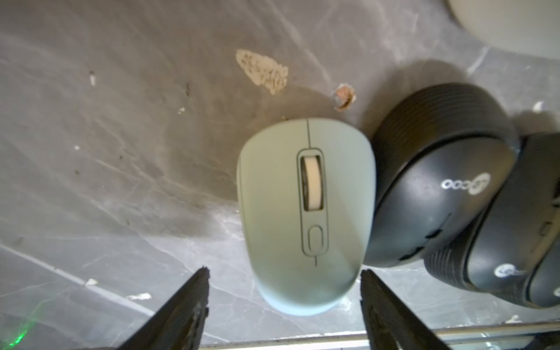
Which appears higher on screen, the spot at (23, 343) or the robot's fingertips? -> The robot's fingertips
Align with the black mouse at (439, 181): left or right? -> Right
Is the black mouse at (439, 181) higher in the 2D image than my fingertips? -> Yes
